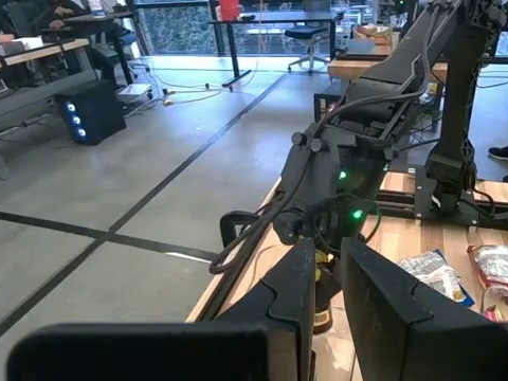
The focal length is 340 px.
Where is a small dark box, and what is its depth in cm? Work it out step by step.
Location: (90, 107)
Opposite edges: (65, 123), (118, 102)
Span in pixels = √((118 − 65)² + (123 − 102)²) = 57 px
Actual span ≈ 51.6 cm
Depth = focal length × actual span / span in pixels = 340 × 51.6 / 57 = 307.8 cm
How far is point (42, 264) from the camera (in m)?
1.933
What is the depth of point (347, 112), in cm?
37.2
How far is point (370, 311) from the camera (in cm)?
7.6
